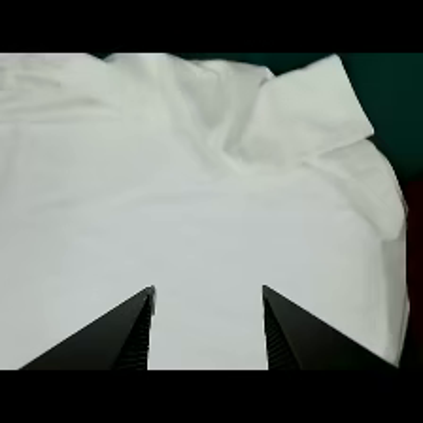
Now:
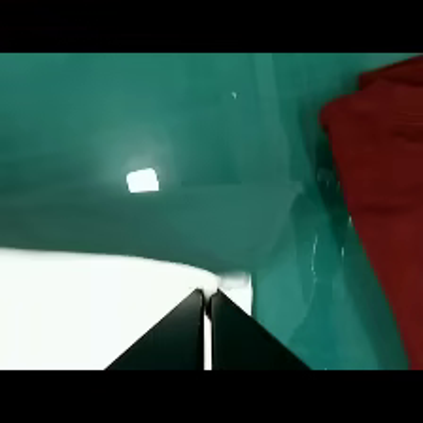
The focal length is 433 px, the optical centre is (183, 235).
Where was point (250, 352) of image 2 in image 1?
on the gripper
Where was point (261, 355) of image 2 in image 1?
on the gripper
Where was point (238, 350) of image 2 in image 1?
on the gripper
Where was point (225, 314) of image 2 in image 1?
on the gripper
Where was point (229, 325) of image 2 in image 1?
on the gripper
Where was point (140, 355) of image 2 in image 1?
on the gripper
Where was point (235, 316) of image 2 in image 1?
on the gripper
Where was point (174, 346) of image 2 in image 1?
on the gripper
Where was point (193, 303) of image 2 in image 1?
on the gripper
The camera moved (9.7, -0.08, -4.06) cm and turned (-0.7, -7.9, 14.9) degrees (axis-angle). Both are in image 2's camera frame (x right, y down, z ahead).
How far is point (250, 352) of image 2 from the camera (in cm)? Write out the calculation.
Match in image 1: it moves with the camera, so can't triangulate
Depth by eye ≈ 11.0 cm
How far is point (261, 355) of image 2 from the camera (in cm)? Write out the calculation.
Match in image 1: it moves with the camera, so can't triangulate
Depth by eye ≈ 10.8 cm
